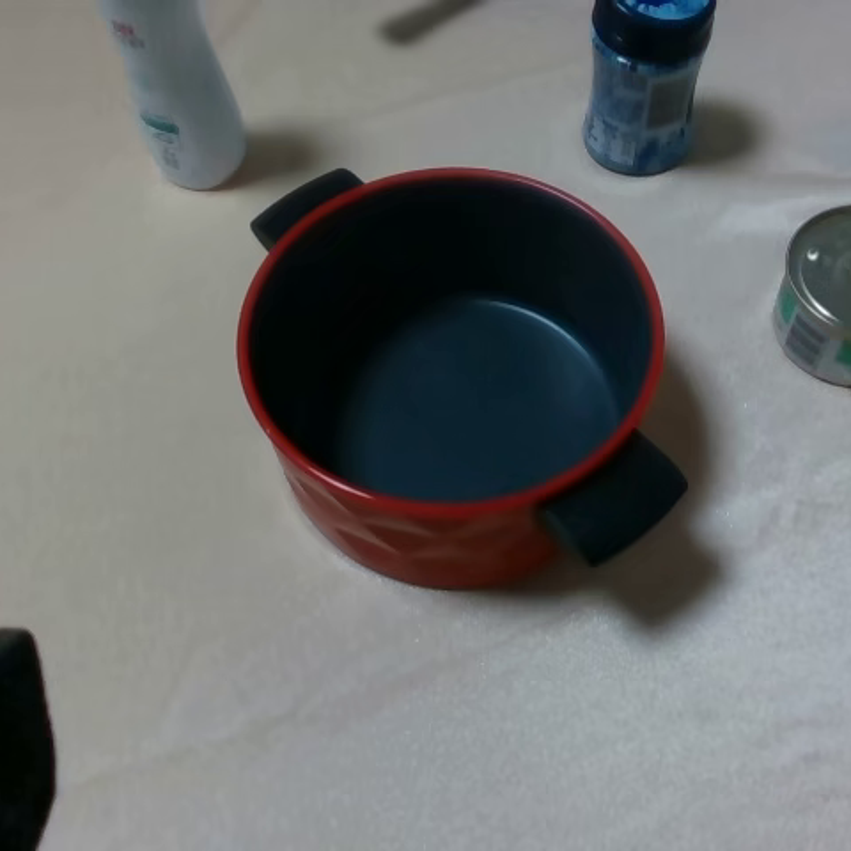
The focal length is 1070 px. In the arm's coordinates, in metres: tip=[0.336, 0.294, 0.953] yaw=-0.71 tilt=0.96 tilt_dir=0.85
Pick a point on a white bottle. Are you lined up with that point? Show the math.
White bottle: at (187, 107)
Spot straight below the gripper: below the image
Gap right in the image ~ -0.104 m
Gap up in the image ~ 0.314 m
Image right, in the arm's axes = (cos(yaw), sin(yaw)) = (cos(-0.71), sin(-0.71)) = (0.758, -0.652)
Image up, in the arm's axes = (-sin(yaw), cos(yaw)) = (0.652, 0.758)
Move = gap right * image right + gap up * image up = -0.104 * (0.758, -0.652) + 0.314 * (0.652, 0.758) = (0.126, 0.306) m
Target = tip + move = (0.336, 0.294) + (0.126, 0.306) = (0.462, 0.600) m
Distance to move = sqrt(0.126**2 + 0.306**2) = 0.331 m
Lined up (within 0.02 m)? 0.331 >= 0.02, so no
